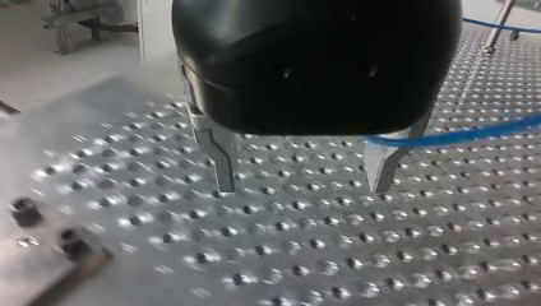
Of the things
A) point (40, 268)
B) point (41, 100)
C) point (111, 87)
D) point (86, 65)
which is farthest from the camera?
point (86, 65)

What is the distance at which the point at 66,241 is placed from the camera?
6.46 inches

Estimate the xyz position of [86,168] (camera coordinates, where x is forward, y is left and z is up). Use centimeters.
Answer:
(21.6, 10.5, -0.2)

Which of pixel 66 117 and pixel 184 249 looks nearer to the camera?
pixel 184 249

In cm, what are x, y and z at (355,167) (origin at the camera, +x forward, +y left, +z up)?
(25.5, -5.3, -0.2)

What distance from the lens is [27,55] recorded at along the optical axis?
173.9cm

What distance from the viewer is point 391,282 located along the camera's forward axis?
0.184 m

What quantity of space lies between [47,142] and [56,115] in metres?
0.030

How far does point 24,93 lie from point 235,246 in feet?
5.338

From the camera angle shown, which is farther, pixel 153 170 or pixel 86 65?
pixel 86 65

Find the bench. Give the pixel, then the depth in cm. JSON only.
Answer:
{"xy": [287, 255], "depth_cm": 18.8}

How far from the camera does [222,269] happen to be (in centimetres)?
17.6

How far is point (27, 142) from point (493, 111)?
37.0 centimetres

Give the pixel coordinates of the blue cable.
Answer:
(458, 135)

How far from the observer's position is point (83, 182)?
0.677 ft

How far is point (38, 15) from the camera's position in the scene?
2.113 meters

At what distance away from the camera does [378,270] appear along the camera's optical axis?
0.619ft

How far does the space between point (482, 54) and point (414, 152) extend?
30.2 cm

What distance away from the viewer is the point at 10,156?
21.5 cm
